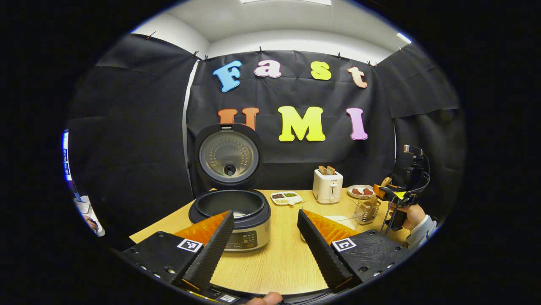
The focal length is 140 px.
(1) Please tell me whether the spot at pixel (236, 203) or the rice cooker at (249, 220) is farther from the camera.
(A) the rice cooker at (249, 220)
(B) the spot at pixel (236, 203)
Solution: (B)
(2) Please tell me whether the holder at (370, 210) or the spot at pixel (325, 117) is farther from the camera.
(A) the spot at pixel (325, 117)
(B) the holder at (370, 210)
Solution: (A)
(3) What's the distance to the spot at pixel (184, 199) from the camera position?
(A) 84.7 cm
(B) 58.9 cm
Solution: (A)
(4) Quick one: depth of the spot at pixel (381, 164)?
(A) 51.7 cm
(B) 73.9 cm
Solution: (B)
